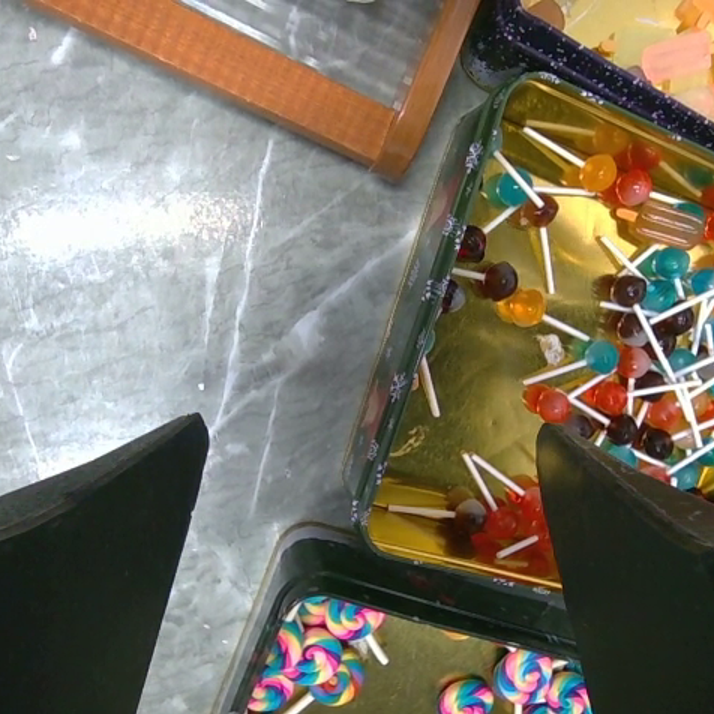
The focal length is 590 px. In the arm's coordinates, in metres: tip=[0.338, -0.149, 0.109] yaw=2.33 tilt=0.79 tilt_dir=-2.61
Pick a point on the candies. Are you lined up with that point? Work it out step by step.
Candies: pixel (665, 300)
Where the gripper would land if lowered straight down: (327, 379)
Gap right in the picture ≈ 0.141 m
Gap up in the picture ≈ 0.034 m
Picture right, in the arm's axes = (cos(yaw), sin(yaw)) = (cos(2.33), sin(2.33)) = (-0.688, 0.725)
Picture up, in the arm's axes = (-sin(yaw), cos(yaw)) = (-0.725, -0.688)
Move = gap right * picture right + gap up * picture up = 0.141 * (-0.688, 0.725) + 0.034 * (-0.725, -0.688) = (-0.122, 0.079) m
Target = tip + move = (0.338, -0.149) + (-0.122, 0.079) = (0.216, -0.070) m
Distance to move = sqrt((-0.122)^2 + 0.079^2) = 0.145 m
Lined up (within 0.02 m)? 0.145 >= 0.02, so no
